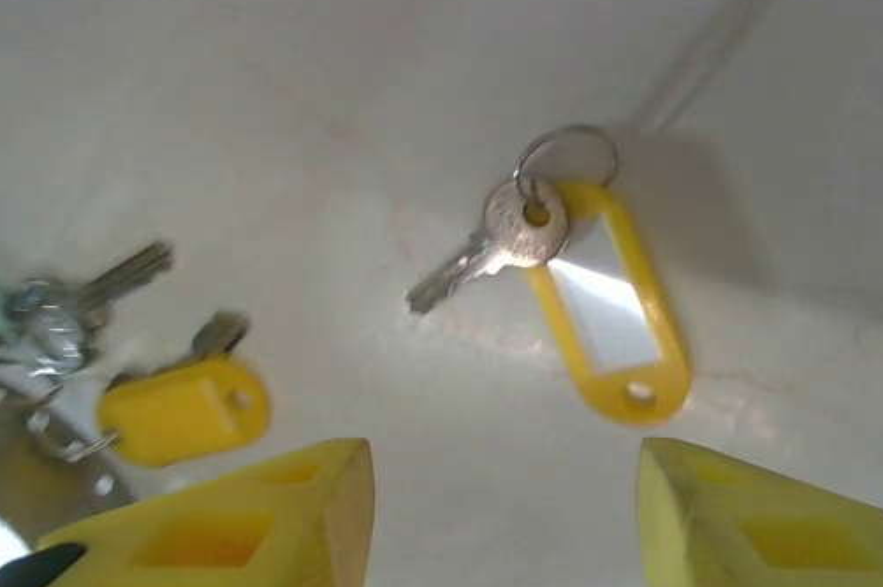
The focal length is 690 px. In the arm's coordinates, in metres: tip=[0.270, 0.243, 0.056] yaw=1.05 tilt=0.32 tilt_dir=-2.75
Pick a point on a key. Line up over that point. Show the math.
Key: at (509, 239)
Spot straight below the gripper: (560, 346)
Error right in the image ≈ -0.010 m
Error up in the image ≈ 0.021 m
Image right, in the arm's axes = (cos(yaw), sin(yaw)) = (cos(1.05), sin(1.05)) = (0.498, 0.867)
Image up, in the arm's axes = (-sin(yaw), cos(yaw)) = (-0.867, 0.498)
Move = error right × image right + error up × image up = -0.010 × (0.498, 0.867) + 0.021 × (-0.867, 0.498) = (-0.023, 0.002) m
New position = tip + move = (0.270, 0.243) + (-0.023, 0.002) = (0.247, 0.245) m
Distance to move = √((-0.023)² + 0.002²) = 0.023 m
Already lined up (within 0.02 m)? 0.023 ≥ 0.02, so no
